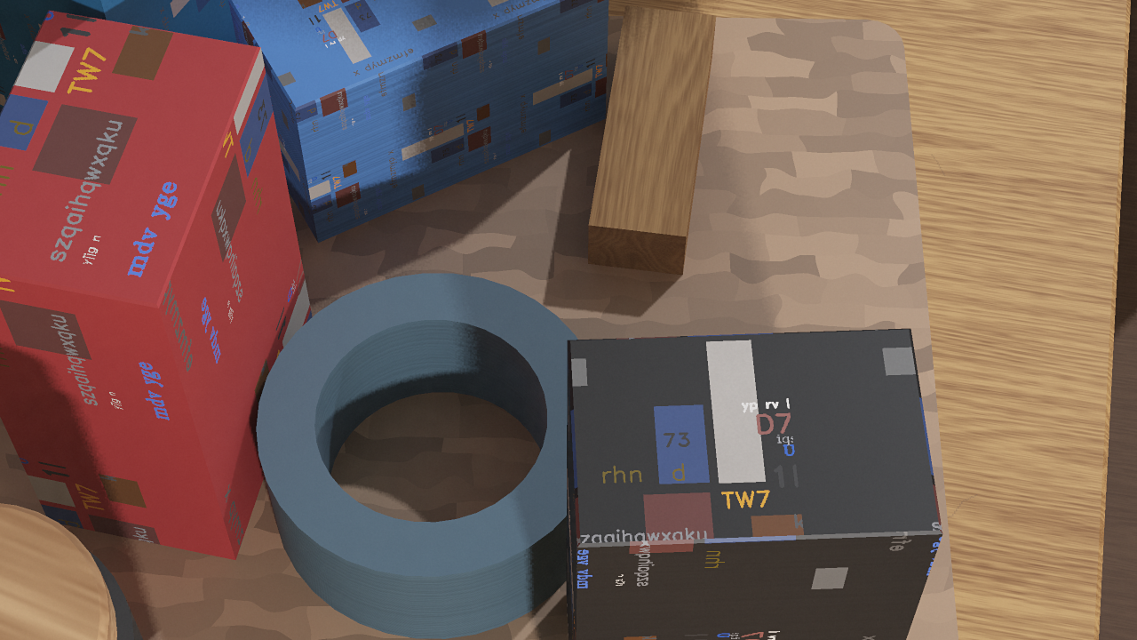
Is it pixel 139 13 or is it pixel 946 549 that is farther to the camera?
pixel 946 549

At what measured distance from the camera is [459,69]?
72.8cm

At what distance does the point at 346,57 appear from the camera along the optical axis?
2.335ft

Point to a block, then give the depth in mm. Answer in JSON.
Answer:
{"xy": [652, 141], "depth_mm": 762}

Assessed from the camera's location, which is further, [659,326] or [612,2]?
[612,2]

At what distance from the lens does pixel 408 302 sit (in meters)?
0.696

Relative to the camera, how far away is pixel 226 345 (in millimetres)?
637

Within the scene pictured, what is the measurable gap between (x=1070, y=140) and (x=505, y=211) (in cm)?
22.0

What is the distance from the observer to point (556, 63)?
2.473ft

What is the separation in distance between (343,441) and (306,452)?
0.056 metres

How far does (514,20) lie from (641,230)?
0.088 meters

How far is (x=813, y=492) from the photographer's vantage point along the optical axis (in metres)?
0.530

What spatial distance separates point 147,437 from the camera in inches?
24.90

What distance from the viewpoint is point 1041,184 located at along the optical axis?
0.783 meters

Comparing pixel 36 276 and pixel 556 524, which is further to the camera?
pixel 556 524

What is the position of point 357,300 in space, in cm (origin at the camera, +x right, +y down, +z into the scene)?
(-7.1, -0.7, 69.7)

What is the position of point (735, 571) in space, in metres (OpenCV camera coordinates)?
(0.044, 0.066, 0.538)

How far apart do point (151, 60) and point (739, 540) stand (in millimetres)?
230
